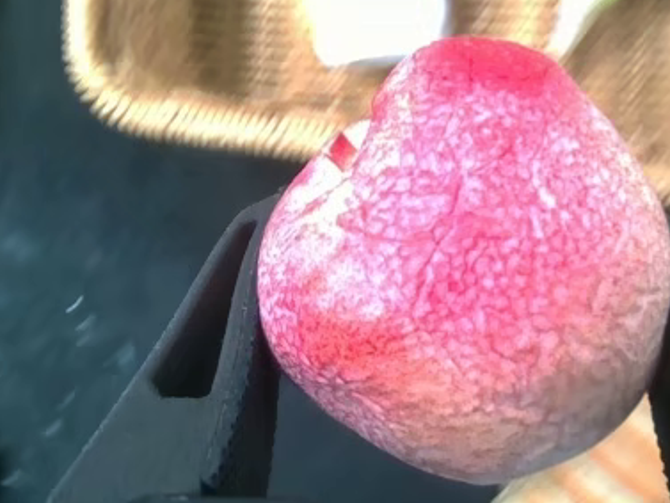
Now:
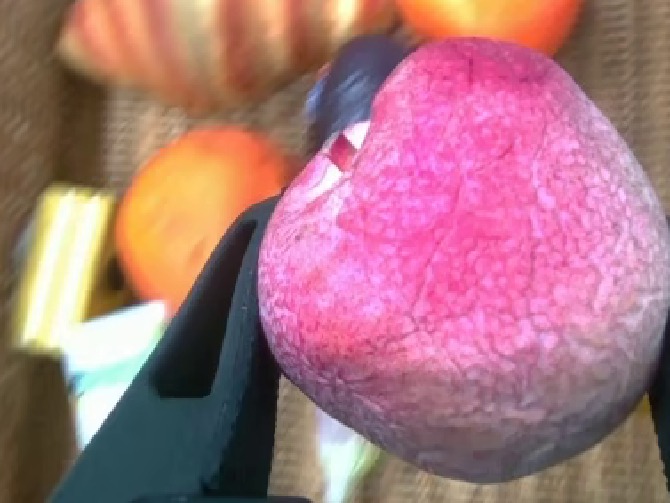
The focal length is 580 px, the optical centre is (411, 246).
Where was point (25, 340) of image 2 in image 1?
out of view
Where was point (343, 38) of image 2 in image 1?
out of view
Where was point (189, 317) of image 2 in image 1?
on the gripper
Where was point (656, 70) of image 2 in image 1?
out of view
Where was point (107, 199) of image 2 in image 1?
out of view
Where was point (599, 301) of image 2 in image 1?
moved
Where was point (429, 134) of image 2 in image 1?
moved
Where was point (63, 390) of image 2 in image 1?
out of view
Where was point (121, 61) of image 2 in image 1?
out of view
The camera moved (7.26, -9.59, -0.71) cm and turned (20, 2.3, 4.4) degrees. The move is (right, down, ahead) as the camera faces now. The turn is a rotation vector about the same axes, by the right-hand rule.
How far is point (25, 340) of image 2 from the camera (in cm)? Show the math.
Match in image 1: out of view, so can't triangulate
Depth by eye ≈ 23.1 cm
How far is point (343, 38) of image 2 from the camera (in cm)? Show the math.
Match in image 1: out of view, so can't triangulate
Depth by eye ≈ 24.5 cm
